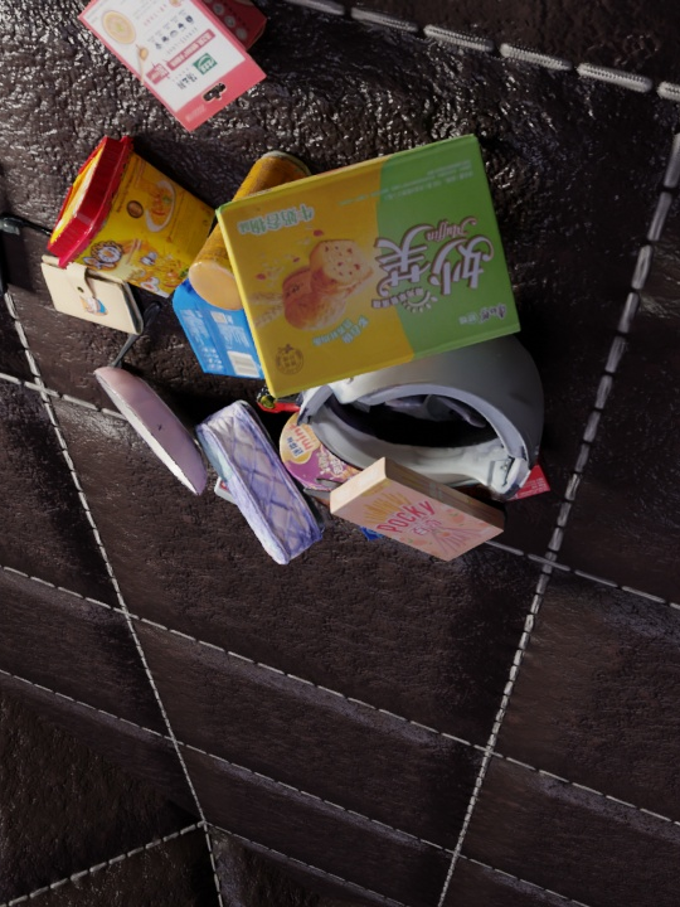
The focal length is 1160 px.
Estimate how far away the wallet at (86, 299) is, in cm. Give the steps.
Edges: (42, 256), (141, 331)
Real span across the line of sight ≈ 13.9 cm
Span in pixels = √((141 - 42)² + (331 - 256)²) = 124 px
Distance from the camera = focal length · real span / span in pixels = 1160 · 13.9 / 124 = 130.0 cm
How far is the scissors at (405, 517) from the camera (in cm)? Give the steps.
Edges: (340, 486), (481, 544)
Real span across the line of sight ≈ 15.8 cm
Span in pixels = √((481 - 340)² + (544 - 486)²) = 152 px
Distance from the camera = focal length · real span / span in pixels = 1160 · 15.8 / 152 = 120.6 cm
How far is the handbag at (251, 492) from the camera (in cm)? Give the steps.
Edges: (214, 413), (300, 555)
Real span across the line of sight ≈ 19.4 cm
Span in pixels = √((300 - 214)² + (555 - 413)²) = 166 px
Distance from the camera = focal length · real span / span in pixels = 1160 · 19.4 / 166 = 135.6 cm
